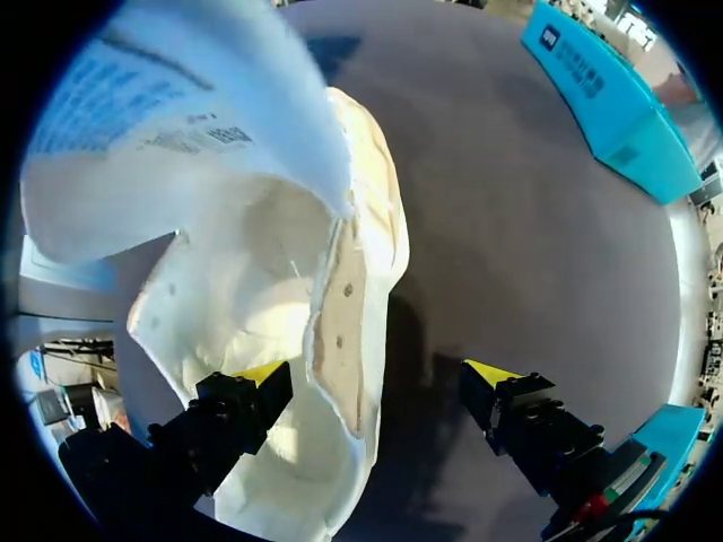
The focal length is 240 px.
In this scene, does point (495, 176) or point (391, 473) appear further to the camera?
point (495, 176)

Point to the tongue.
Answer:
(171,102)

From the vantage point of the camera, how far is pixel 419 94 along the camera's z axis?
0.20 meters

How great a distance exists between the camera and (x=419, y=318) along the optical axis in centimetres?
16.3

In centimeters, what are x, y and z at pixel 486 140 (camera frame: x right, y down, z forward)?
(10.6, -13.4, 18.7)

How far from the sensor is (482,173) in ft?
0.59

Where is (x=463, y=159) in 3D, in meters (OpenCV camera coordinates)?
(0.077, -0.104, 0.183)

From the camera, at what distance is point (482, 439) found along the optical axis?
5.80 inches

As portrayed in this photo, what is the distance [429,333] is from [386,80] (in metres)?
0.27

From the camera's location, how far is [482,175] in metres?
0.18

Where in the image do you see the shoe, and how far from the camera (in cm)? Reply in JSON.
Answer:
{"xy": [272, 283], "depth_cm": 15.9}

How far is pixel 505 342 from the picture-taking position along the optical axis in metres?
0.16

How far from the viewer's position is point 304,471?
0.14 metres

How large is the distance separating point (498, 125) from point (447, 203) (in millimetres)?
127

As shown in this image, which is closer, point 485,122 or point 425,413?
point 425,413

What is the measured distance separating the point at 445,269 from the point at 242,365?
17.0 cm

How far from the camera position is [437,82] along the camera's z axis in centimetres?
20.0
